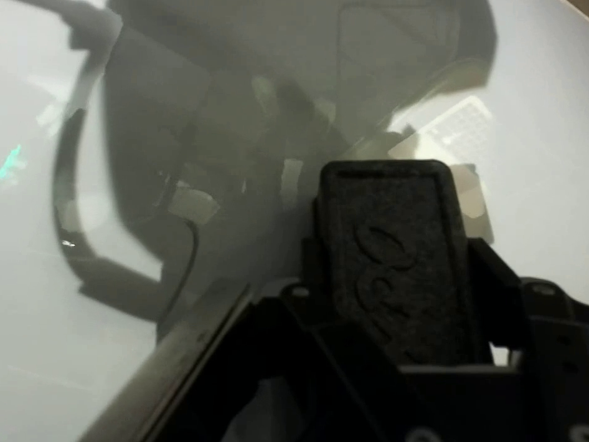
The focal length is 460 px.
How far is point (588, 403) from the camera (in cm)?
7.6
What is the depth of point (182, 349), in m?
0.099
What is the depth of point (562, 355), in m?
0.091
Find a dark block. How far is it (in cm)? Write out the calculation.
Position in the image: (393, 244)
Endpoints: (327, 278), (467, 251)
Size in the image = √((467 − 327)² + (278 − 251)²) = 143 px
True size ≈ 4.8 cm
Depth = focal length × true size ÷ size in the image = 460 × 4.8 ÷ 143 = 15.4 cm
